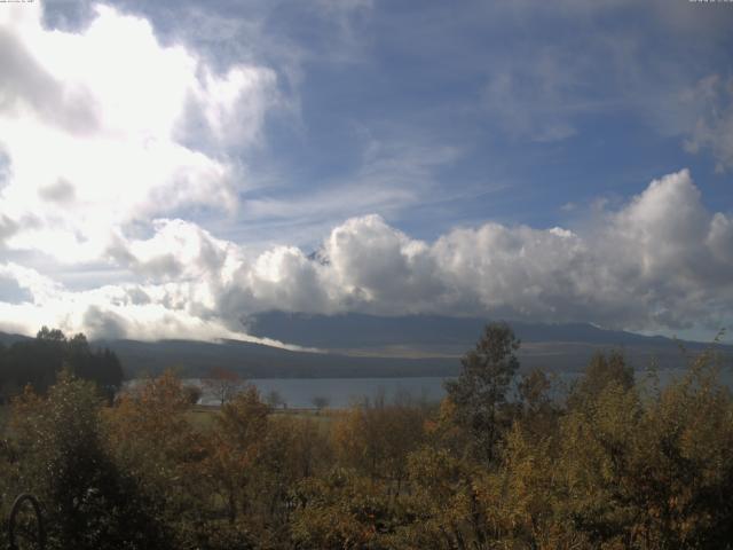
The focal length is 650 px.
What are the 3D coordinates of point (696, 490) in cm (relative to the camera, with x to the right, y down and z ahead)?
(720, 471, 1423)

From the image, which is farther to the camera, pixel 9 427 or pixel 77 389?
pixel 9 427

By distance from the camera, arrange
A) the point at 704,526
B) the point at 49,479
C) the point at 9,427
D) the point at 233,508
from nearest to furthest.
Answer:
the point at 704,526 < the point at 49,479 < the point at 233,508 < the point at 9,427

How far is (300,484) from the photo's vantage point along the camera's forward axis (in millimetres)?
23812

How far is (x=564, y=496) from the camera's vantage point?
49.4 feet

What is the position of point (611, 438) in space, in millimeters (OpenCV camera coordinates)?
(5444, 3633, 14531)

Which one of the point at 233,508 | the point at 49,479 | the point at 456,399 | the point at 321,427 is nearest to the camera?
the point at 49,479

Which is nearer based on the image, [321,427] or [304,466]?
[304,466]

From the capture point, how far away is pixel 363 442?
51438mm

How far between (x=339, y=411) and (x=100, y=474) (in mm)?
60822

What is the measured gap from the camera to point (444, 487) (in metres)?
17.8

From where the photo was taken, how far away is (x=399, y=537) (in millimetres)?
17516

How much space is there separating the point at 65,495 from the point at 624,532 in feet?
45.9

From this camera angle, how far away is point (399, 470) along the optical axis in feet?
139

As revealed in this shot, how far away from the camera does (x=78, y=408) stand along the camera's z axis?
58.7ft

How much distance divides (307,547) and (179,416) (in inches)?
985

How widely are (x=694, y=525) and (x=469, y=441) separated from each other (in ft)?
92.3

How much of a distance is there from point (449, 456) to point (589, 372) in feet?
104

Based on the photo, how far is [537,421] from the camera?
40000 millimetres

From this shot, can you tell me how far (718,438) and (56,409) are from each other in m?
16.9

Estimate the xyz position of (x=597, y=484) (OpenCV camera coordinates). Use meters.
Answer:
(5.13, 4.65, 14.52)

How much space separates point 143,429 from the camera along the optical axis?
40.0 m

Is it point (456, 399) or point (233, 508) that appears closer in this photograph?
point (233, 508)
